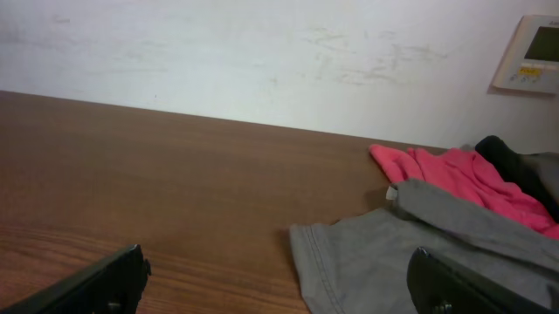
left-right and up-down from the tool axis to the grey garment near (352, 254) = right by 84 mm; down by 162 mm
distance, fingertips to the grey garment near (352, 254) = 252 mm
